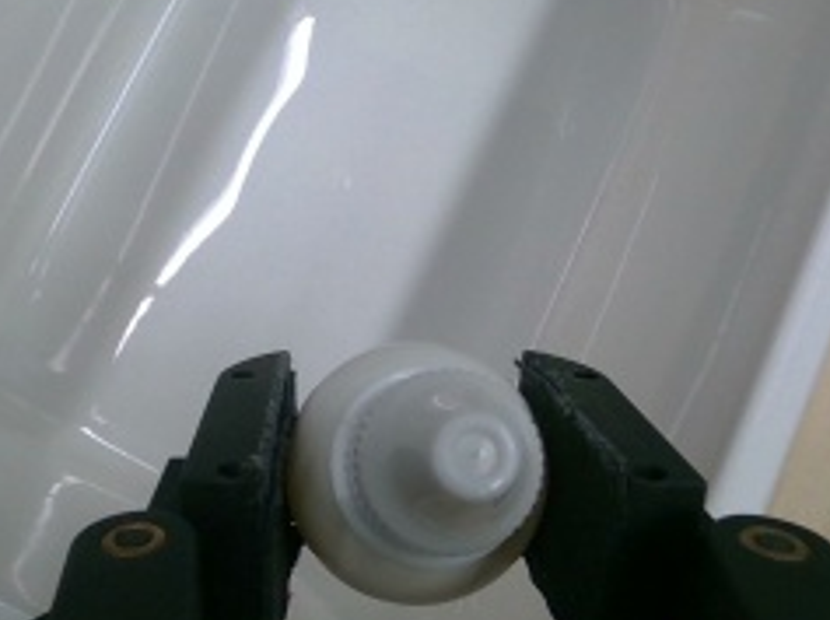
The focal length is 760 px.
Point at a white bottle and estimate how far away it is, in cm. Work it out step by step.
Location: (415, 488)
Edges: (409, 604), (428, 346)
Size in the image = sqrt((428 - 409)^2 + (604 - 346)^2) = 259 px
Actual size ≈ 3.0 cm
Depth = focal length * actual size / size in the image = 760 * 3.0 / 259 = 8.8 cm
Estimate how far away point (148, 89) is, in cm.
24.3
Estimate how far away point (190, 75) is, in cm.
24.3
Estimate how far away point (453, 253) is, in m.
0.236
